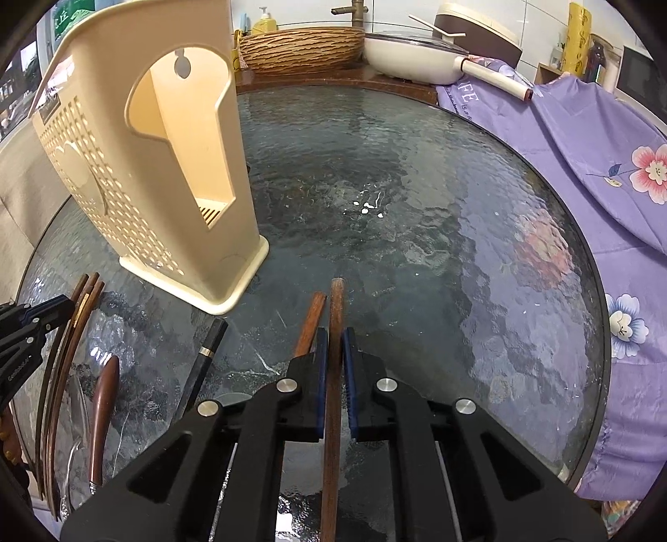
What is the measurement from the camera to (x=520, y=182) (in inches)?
9.25

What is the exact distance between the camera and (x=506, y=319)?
0.447 ft

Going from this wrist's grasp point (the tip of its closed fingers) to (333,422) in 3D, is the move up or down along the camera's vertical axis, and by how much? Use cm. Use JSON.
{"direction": "down", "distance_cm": 3.6}

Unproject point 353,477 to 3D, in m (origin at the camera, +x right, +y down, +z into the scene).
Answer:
(0.009, 0.097, 0.090)

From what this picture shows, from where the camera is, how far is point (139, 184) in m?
0.066

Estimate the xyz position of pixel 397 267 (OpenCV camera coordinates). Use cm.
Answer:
(4.1, -0.1, 16.2)

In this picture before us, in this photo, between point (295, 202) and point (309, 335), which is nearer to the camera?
point (309, 335)

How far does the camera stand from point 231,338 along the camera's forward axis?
133mm

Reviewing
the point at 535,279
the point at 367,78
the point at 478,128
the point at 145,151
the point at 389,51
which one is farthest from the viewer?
the point at 367,78

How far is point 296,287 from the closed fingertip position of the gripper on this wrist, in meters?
0.042

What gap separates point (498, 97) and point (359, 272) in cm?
58.5

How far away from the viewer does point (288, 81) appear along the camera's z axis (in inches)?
20.19

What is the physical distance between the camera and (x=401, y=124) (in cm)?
31.3

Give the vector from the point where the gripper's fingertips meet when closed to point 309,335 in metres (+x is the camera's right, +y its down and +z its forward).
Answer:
(-0.013, -0.002, 0.002)

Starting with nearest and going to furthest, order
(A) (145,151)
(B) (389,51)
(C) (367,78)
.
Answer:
(A) (145,151)
(B) (389,51)
(C) (367,78)

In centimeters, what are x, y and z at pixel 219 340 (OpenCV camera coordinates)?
(-6.4, 4.0, 13.1)

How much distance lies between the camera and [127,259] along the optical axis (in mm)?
153

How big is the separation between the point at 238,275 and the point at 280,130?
0.785 feet

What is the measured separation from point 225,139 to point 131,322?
13.9 cm

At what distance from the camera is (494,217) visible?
0.633 feet

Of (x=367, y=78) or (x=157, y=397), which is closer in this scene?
(x=157, y=397)

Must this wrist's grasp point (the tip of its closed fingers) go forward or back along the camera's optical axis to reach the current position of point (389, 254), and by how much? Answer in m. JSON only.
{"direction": "forward", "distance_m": 0.039}

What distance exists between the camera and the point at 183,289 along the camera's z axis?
141 millimetres

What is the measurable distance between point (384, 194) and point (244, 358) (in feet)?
0.543

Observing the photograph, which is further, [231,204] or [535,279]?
[535,279]

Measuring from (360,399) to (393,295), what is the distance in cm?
8.6

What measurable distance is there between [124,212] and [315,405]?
111 millimetres
